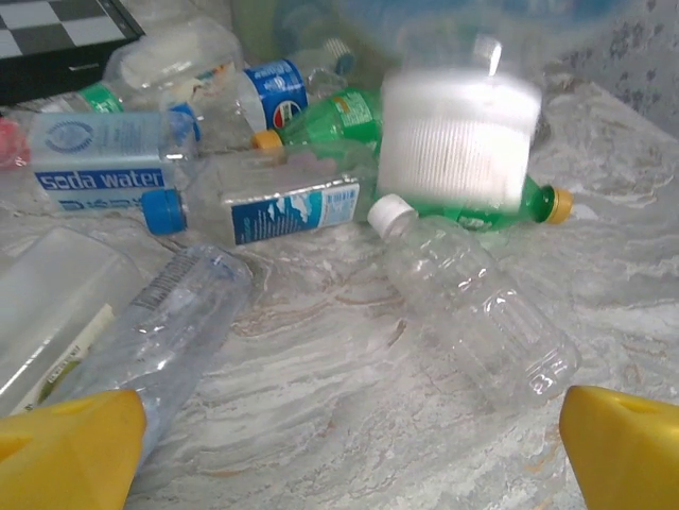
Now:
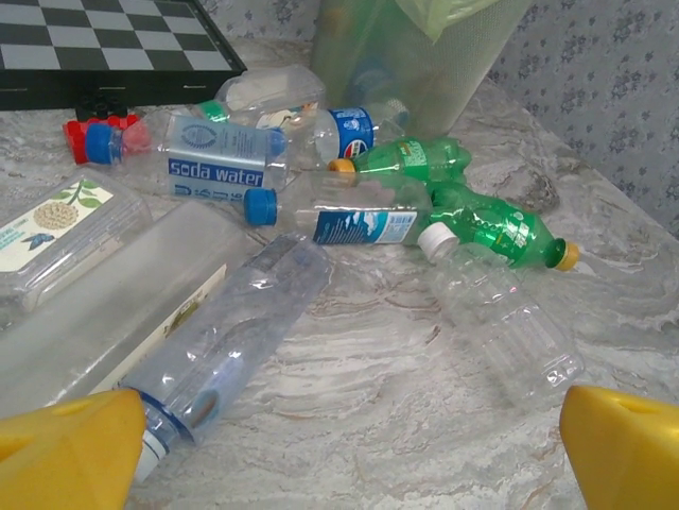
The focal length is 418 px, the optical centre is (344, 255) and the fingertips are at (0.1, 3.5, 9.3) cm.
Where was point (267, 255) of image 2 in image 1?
[158, 285]
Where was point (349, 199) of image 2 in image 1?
[279, 180]
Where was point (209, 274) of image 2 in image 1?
[83, 323]
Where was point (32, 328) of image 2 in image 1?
out of view
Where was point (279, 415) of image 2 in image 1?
[205, 474]
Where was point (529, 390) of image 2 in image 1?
[516, 389]
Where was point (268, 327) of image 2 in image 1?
[163, 381]
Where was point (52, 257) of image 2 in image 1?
out of view
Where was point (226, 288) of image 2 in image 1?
[106, 339]
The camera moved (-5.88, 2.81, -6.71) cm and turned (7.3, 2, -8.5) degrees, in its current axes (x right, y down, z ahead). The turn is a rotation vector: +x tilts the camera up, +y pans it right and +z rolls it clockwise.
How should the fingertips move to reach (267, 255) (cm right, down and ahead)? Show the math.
Match in image 1: (158, 285)
Lens distortion: small
With the camera's turn undone = (158, 285) rotated by (-7.3, -2, 8.5) degrees = (131, 310)
Shift in x = 131 - 267 = -136 px
Pixels from centre = 131 - 344 = -213 px
Depth = (focal length · move right - pixels from centre · move ahead) / shift = (418 · (-5.88) - (-213) · (-6.71)) / (-136) = (-2457.84 - 1429.23) / (-136) = -3887.07 / (-136) = 28.6 cm
Right of the camera = (x - centre x) · depth / focal length = (267 - 344) · 28.6 / 418 = -5.3 cm
Down from the camera = (y - centre y) · depth / focal length = (255 - 255) · 28.6 / 418 = 0.0 cm
Offset = (right, down, depth) - fingertips = (-5.3, 0.0, 28.6) - (0.1, 3.5, 9.3) = (-5.4, -3.5, 19.3) cm
If I closed now, would that point be between the fingertips? no
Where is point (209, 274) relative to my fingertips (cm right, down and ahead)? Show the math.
Match in image 1: (83, 323)
Lens distortion: small
With the camera's turn undone = (83, 323) rotated by (-7.3, -2, 8.5) degrees = (44, 338)
Shift in x = 44 - 209 = -165 px
Pixels from centre = 44 - 344 = -300 px
Depth = (focal length · move right - pixels from centre · move ahead) / shift = (418 · (-5.88) - (-300) · (-6.71)) / (-165) = (-2457.84 - 2013) / (-165) = -4470.84 / (-165) = 27.1 cm
Right of the camera = (x - centre x) · depth / focal length = (209 - 344) · 27.1 / 418 = -8.8 cm
Down from the camera = (y - centre y) · depth / focal length = (274 - 255) · 27.1 / 418 = 1.2 cm
Offset = (right, down, depth) - fingertips = (-8.8, 1.2, 27.1) - (0.1, 3.5, 9.3) = (-8.9, -2.3, 17.8) cm
If I closed now, would that point be between the fingertips? no
